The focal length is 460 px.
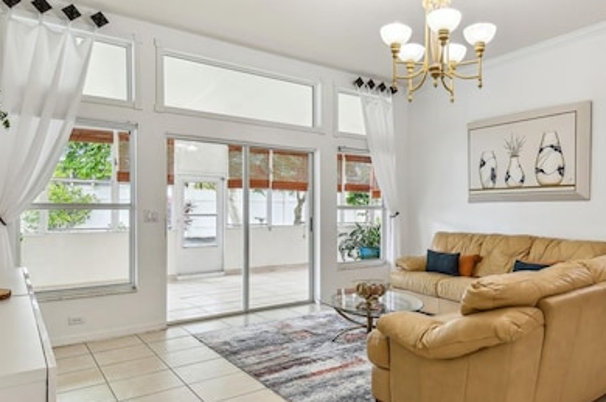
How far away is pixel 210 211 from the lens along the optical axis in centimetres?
692

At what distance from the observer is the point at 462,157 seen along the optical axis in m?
5.78

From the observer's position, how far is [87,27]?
4.57 meters

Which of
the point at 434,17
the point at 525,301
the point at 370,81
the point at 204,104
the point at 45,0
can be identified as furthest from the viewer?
the point at 370,81

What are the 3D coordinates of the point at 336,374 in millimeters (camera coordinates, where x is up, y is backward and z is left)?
(-1287, -3377, -262)

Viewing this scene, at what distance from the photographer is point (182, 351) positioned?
4135 mm

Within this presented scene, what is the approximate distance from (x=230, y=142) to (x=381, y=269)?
2772 millimetres

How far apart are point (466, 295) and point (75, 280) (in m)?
3.85

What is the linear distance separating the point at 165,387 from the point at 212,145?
3.07 metres

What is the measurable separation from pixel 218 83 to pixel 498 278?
13.6ft

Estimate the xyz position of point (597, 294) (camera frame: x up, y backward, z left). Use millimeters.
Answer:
(-489, -2206, -1544)

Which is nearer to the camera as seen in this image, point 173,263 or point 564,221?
point 564,221

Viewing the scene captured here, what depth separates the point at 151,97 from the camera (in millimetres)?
4872

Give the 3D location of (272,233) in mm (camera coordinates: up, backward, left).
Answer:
(-484, -6923, 410)

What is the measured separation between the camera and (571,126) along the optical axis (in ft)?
14.5

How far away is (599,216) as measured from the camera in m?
4.21

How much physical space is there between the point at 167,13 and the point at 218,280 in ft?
13.0

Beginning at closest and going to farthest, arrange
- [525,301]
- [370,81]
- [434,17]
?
[525,301]
[434,17]
[370,81]

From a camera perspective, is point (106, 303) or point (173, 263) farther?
point (173, 263)

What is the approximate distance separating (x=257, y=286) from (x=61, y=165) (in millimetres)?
3005

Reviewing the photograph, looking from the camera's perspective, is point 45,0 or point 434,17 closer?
point 434,17

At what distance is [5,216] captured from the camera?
4.18 metres

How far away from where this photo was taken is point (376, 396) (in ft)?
8.94
